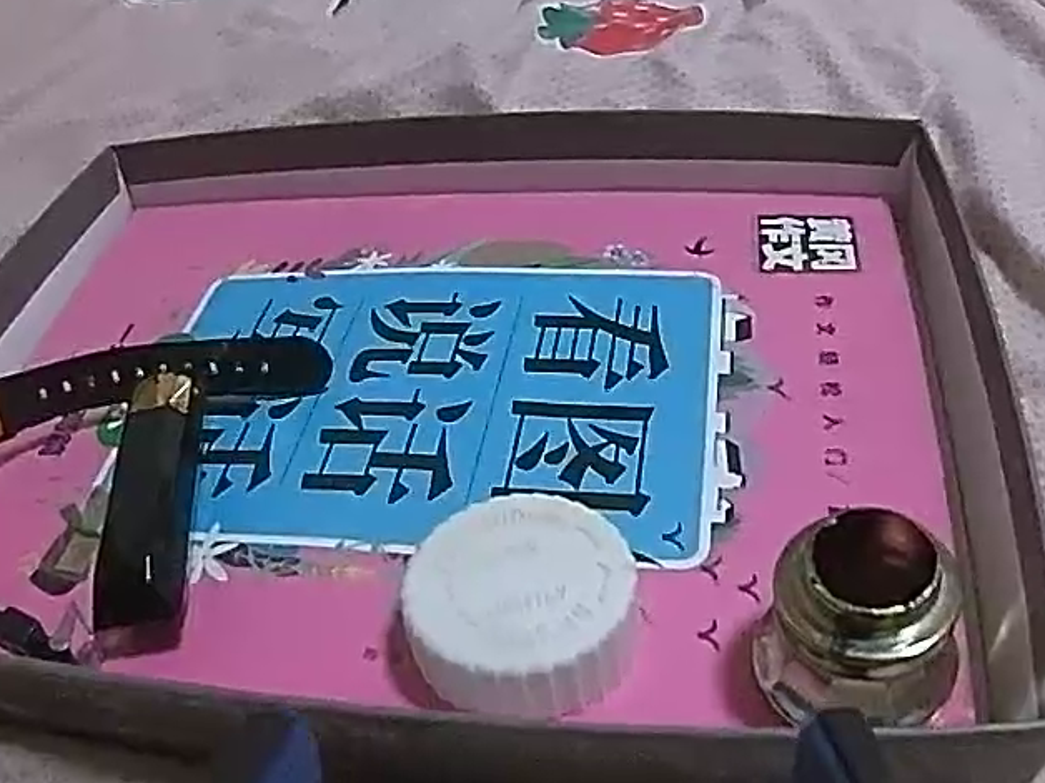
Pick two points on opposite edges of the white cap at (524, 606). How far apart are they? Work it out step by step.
Actual span: about 4.8 cm
Endpoints: (400, 606), (633, 606)
Span in pixels = 633 - 400 = 233 px
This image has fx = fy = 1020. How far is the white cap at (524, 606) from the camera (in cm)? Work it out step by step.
Depth = focal length * actual span / span in pixels = 1020 * 4.8 / 233 = 21.0 cm
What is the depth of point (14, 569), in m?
0.246
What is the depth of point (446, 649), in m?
0.198
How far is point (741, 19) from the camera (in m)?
0.415
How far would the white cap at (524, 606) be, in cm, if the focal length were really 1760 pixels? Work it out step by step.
Depth = focal length * actual span / span in pixels = 1760 * 4.8 / 233 = 36.3 cm
